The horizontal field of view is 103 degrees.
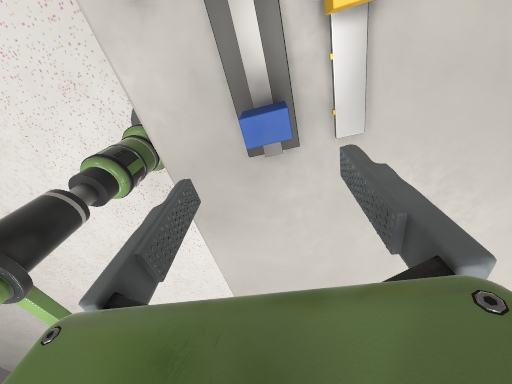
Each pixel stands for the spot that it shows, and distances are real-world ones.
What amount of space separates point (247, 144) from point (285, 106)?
7.4cm

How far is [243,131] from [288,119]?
65 millimetres

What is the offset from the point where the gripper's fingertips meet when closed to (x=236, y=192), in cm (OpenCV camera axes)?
(-4.9, 1.2, 30.9)

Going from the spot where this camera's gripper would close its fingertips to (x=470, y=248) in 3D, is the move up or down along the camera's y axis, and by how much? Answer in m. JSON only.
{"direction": "down", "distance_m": 0.026}

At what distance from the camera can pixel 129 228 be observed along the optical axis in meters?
1.586

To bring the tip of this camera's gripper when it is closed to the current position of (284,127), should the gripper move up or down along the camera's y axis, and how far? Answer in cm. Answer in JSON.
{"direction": "up", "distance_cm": 8.0}

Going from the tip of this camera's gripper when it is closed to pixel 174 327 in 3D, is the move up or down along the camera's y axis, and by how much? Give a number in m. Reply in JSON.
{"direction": "down", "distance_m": 0.040}

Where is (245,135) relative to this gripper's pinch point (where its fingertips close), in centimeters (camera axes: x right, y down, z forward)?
(-2.1, -7.1, 14.8)

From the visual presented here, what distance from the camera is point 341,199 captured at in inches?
17.82

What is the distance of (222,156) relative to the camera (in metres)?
0.410

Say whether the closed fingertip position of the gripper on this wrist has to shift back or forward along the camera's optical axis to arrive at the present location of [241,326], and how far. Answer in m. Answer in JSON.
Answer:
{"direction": "back", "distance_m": 0.104}

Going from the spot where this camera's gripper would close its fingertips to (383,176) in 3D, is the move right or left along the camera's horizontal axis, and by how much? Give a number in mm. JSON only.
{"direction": "right", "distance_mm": 52}

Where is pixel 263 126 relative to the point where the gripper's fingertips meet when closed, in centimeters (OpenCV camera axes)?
(0.5, -8.1, 14.0)

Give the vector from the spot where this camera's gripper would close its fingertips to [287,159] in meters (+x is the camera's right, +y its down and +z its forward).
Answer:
(0.057, -0.054, 0.261)

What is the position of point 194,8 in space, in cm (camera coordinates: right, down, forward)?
(-8.7, -26.1, 29.0)

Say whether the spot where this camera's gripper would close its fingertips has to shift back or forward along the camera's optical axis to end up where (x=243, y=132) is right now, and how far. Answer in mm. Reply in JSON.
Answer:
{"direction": "forward", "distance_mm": 146}

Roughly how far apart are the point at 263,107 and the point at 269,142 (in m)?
0.058

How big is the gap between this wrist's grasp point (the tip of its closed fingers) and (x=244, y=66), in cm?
23.9

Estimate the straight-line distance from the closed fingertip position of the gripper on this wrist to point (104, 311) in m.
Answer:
0.110

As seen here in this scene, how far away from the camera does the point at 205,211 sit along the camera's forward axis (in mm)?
488
